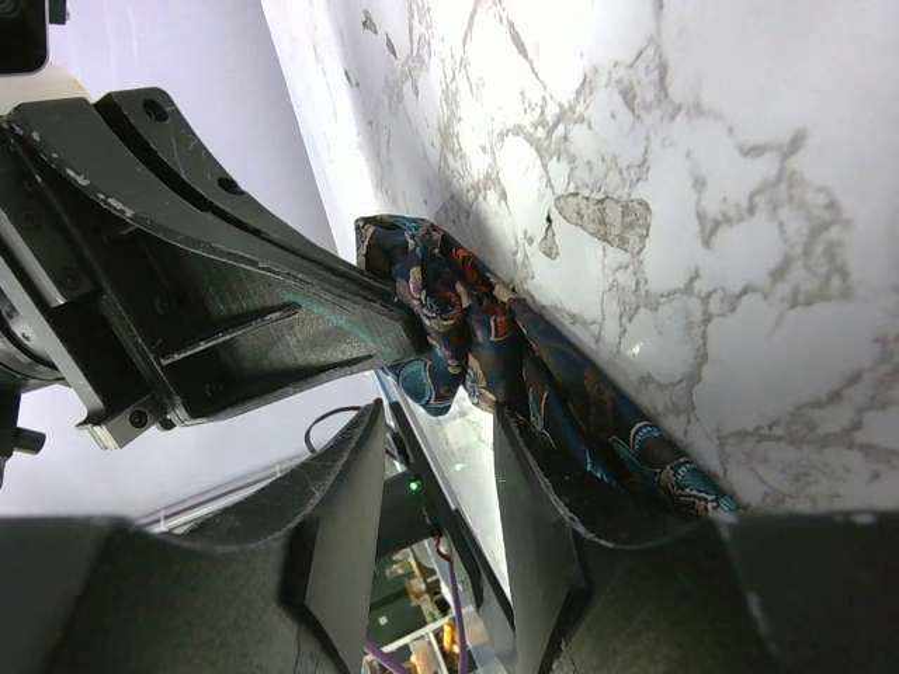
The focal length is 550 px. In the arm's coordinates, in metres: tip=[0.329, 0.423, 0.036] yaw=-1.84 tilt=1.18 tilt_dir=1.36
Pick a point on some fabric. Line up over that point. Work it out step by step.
Fabric: at (495, 347)
Spot straight below the gripper: (448, 411)
Gap right in the picture ≈ 0.001 m
Gap up in the picture ≈ 0.024 m
Picture right, in the arm's axes = (cos(yaw), sin(yaw)) = (cos(-1.84), sin(-1.84)) = (-0.266, -0.964)
Picture up, in the arm's axes = (-sin(yaw), cos(yaw)) = (0.964, -0.266)
Move = gap right · picture right + gap up · picture up = 0.001 · (-0.266, -0.964) + 0.024 · (0.964, -0.266) = (0.023, -0.007) m
Goal = tip + move = (0.329, 0.423) + (0.023, -0.007) = (0.352, 0.416) m
Length of the move = √(0.023² + (-0.007)²) = 0.024 m
Lined up before the move (within 0.02 m)? 0.024 ≥ 0.02, so no
